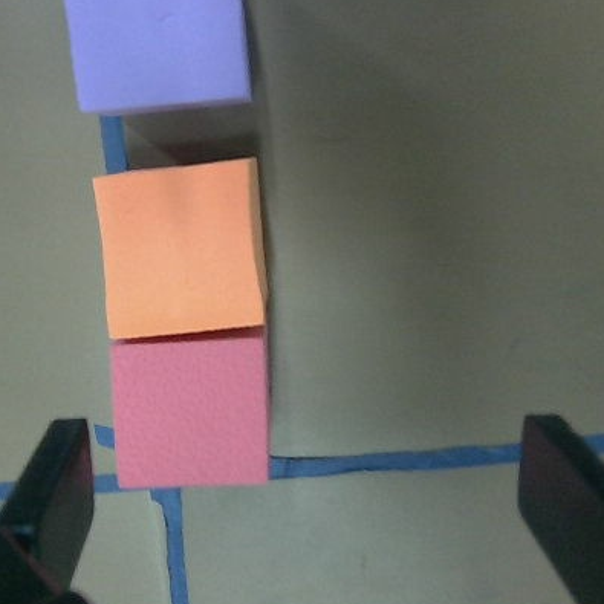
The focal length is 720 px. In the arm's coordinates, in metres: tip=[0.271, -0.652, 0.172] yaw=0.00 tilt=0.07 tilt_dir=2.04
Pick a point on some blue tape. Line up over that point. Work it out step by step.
Blue tape: at (178, 566)
Spot straight below the gripper: (300, 290)
Offset right in the picture ~ -0.061 m
Offset up in the picture ~ -0.140 m
Picture right, in the arm's axes = (cos(yaw), sin(yaw)) = (cos(0.00), sin(0.00)) = (1.000, 0.000)
Picture up, in the arm's axes = (-sin(yaw), cos(yaw)) = (0.000, 1.000)
Move = offset right * picture right + offset up * picture up = -0.061 * (1.000, 0.000) + (-0.140) * (0.000, 1.000) = (-0.061, -0.140) m
New position = tip + move = (0.271, -0.652) + (-0.061, -0.140) = (0.210, -0.792) m
Distance to move = sqrt((-0.061)**2 + (-0.140)**2) = 0.153 m
Lined up to begin with (within 0.02 m)? 0.153 >= 0.02, so no
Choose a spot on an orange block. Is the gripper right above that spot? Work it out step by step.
Orange block: at (182, 228)
Spot straight below the gripper: (300, 290)
Offset right in the picture ~ -0.044 m
Offset up in the picture ~ 0.034 m
Picture right, in the arm's axes = (cos(yaw), sin(yaw)) = (cos(0.00), sin(0.00)) = (1.000, 0.000)
Picture up, in the arm's axes = (-sin(yaw), cos(yaw)) = (0.000, 1.000)
Move = offset right * picture right + offset up * picture up = -0.044 * (1.000, 0.000) + 0.034 * (0.000, 1.000) = (-0.044, 0.034) m
New position = tip + move = (0.271, -0.652) + (-0.044, 0.034) = (0.227, -0.618) m
Distance to move = sqrt((-0.044)**2 + 0.034**2) = 0.056 m
Lined up (within 0.02 m)? 0.056 >= 0.02, so no
